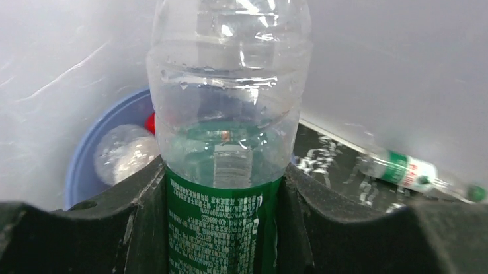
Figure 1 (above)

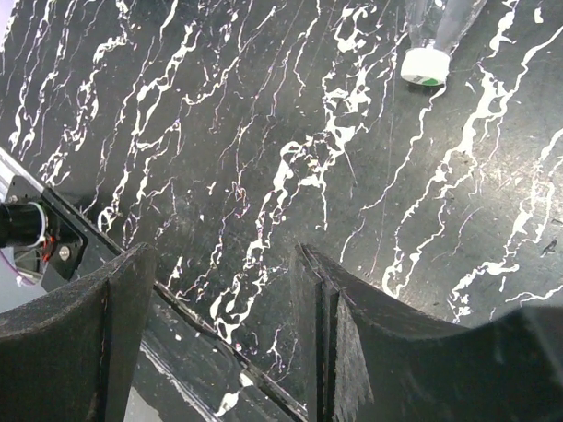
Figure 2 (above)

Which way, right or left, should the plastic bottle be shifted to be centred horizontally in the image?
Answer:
left
